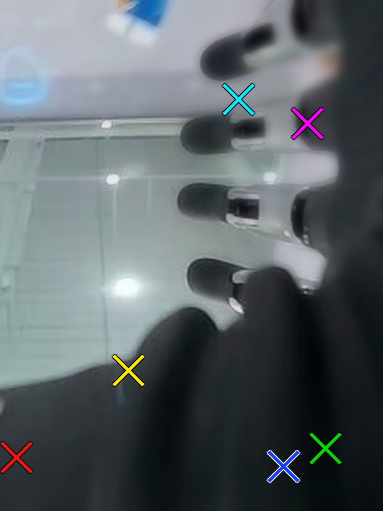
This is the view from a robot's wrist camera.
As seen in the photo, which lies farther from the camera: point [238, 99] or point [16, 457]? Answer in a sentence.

My answer is point [238, 99].

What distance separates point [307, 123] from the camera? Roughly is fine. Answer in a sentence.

It's roughly 5 in from the lens.

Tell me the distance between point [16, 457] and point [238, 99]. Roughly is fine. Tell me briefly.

Somewhere around 21 in.

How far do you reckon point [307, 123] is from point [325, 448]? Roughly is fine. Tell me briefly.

Roughly 4 in in a straight line.

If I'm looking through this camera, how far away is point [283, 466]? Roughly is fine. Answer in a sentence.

I'd say 2 in.

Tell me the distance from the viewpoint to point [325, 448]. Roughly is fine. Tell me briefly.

Maybe 2 in.

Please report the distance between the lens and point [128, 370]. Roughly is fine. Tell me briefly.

Roughly 3 in.

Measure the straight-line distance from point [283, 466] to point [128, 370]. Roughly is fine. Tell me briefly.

Looks like 1 in.

